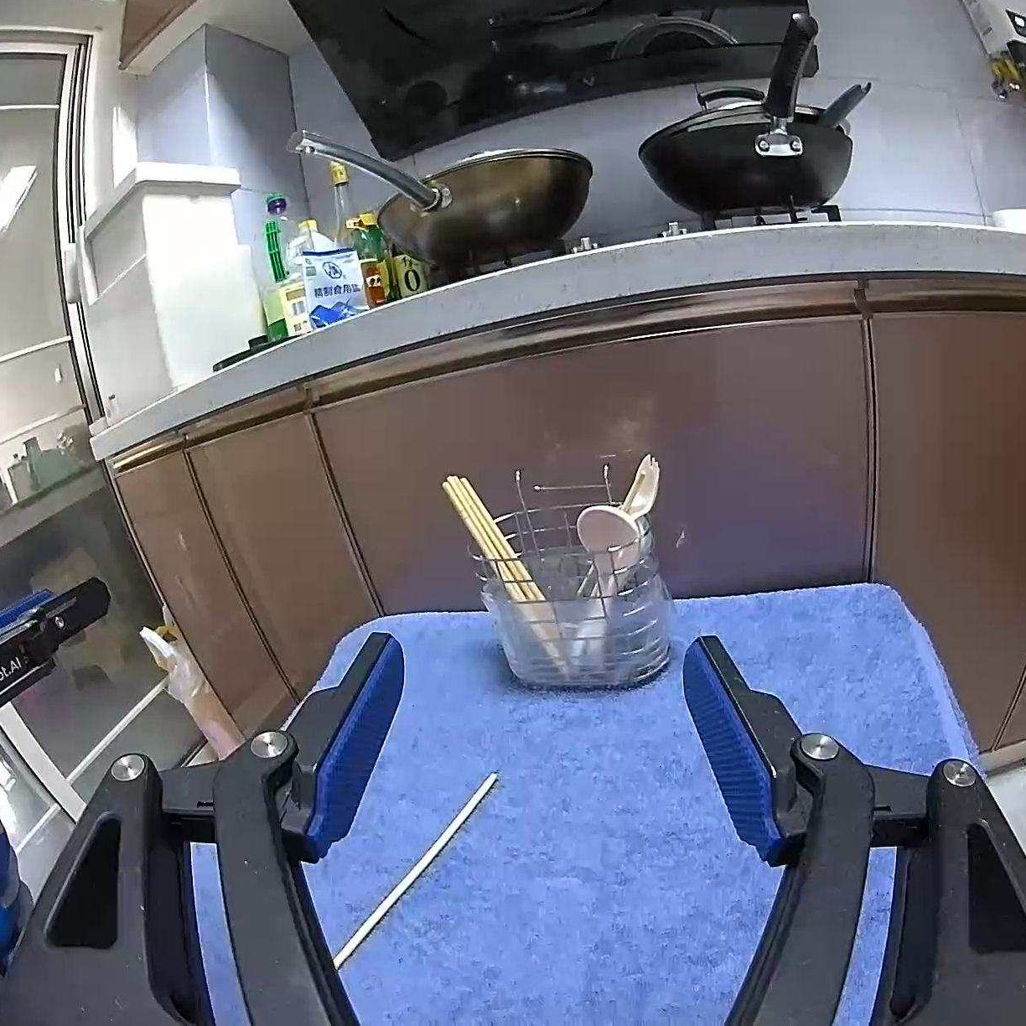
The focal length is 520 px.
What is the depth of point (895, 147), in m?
0.65
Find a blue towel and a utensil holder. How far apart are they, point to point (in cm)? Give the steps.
Blue towel: pixel (598, 891), depth ≈ 23.9 cm
Utensil holder: pixel (594, 634), depth ≈ 39.1 cm
Gap across the image ≈ 12.6 cm
Depth gap = 39.1 − 23.9 = 15.2 cm
Distance = √(gap across the image² + depth gap²) = √(12.6² + 15.2²) = 19.7 cm
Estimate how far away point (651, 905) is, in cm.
22.3
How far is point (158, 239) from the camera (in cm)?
50.7
